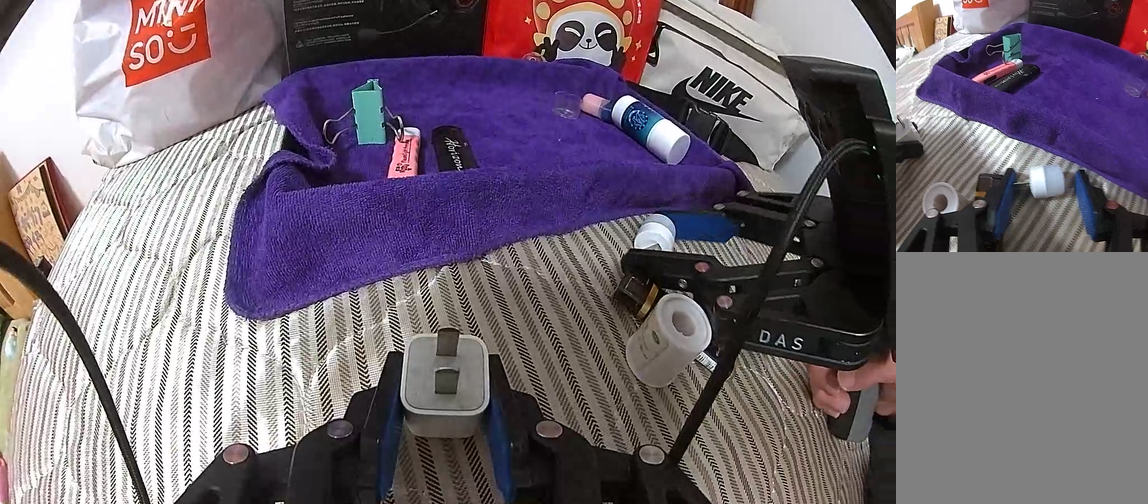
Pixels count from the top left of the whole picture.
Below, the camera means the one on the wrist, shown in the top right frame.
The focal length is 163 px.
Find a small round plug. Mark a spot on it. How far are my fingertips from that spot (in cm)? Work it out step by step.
Where the fingertips would meet: at (1047, 176), depth: about 12.9 cm
Small round plug: at (1047, 182), depth: about 10.4 cm
Ahead = object depth - fingertip depth = 10.4 - 12.9 = -2.5 cm
Right of the fingertips: about 0.0 cm
Down from the fingertips: about -0.4 cm
Distance = sqrt(ahead^2 + right^2 + down^2) = sqrt((-2.5)^2 + 0.0^2 + (-0.4)^2) = 2.5 cm
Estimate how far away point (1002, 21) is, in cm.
30.5
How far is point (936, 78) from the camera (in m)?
0.159
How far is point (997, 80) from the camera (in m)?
0.192
